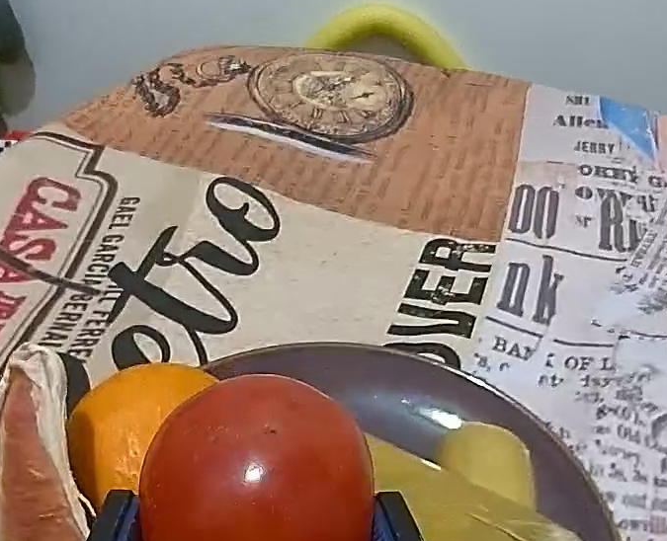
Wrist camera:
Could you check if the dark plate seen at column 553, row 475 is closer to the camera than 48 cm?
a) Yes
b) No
a

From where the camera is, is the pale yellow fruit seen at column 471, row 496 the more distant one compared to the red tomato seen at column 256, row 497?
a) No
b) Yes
b

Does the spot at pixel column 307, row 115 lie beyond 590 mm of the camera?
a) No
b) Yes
a

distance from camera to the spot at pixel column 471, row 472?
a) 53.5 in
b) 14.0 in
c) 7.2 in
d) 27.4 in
c

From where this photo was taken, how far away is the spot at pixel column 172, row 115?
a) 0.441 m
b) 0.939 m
a

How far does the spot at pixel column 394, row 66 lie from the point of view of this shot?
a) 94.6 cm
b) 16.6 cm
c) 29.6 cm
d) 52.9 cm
d

